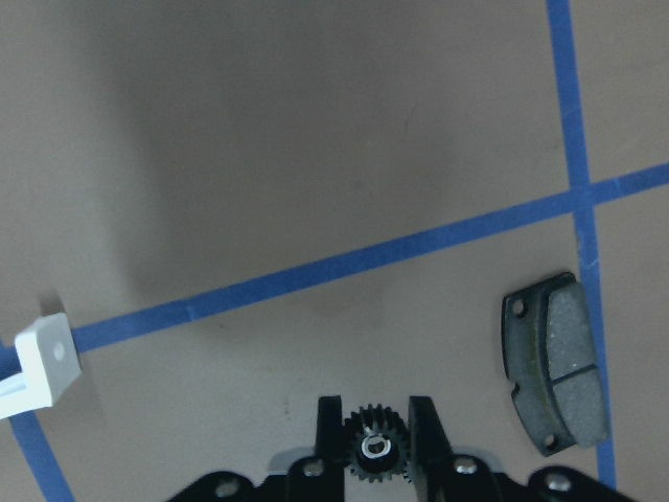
Query: Is the small black toothed bearing gear near (376, 456) more in the foreground than the spot at (218, 120)? Write 1 for yes and 0 for no.
Result: 1
Query: From the viewpoint of this shot, is the spot at (543, 247) under 8.7 cm away? Write 1 for yes and 0 for no.
Result: 0
Query: Less than 9 cm between the lens and the spot at (443, 439)? Write 1 for yes and 0 for no.
Result: 0
Query: Is the camera more than 39 cm away from the spot at (142, 229)? Write 1 for yes and 0 for no.
Result: 0
Query: How distant is the spot at (142, 229) from the small black toothed bearing gear near (376, 456)? Answer in a sentence.
Result: The distance from the small black toothed bearing gear near (376, 456) to the spot at (142, 229) is 11.3 cm.
Query: How much greater is the camera distance to the spot at (391, 349) than to the spot at (404, 21)? Answer in a sentence.
Result: Subtracting the depth of the spot at (404, 21) from that of the spot at (391, 349) gives 2.9 cm.
Query: Depth reading at the spot at (7, 298)? Answer in a sentence.
Result: Measured from the camera, the spot at (7, 298) is 17.3 cm away.
